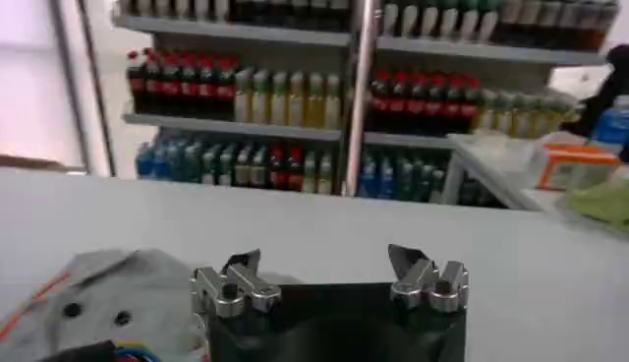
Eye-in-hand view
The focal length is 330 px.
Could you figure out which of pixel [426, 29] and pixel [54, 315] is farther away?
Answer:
Pixel [426, 29] sits farther back.
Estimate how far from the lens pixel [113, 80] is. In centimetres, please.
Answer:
It's about 154.9 centimeters away.
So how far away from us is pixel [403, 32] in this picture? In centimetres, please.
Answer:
About 102.3 centimeters from the camera.
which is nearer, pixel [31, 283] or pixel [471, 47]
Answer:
Going with pixel [31, 283].
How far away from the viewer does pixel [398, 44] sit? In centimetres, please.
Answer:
Somewhere near 99.5 centimeters.
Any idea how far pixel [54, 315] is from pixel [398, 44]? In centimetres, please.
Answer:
Somewhere around 101.7 centimeters.
